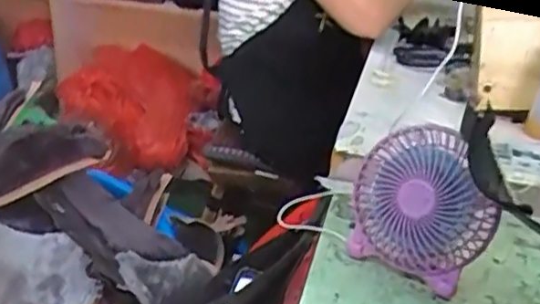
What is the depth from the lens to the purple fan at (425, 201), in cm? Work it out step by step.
Edge pixels: (458, 132), (396, 268)
Real span across the view: about 12.9 cm
Apparent span = sqrt((458 - 396)^2 + (268 - 132)^2) = 149 px
Focal length: about 640 px
Distance = focal length * real span / apparent span = 640 * 12.9 / 149 = 55.4 cm
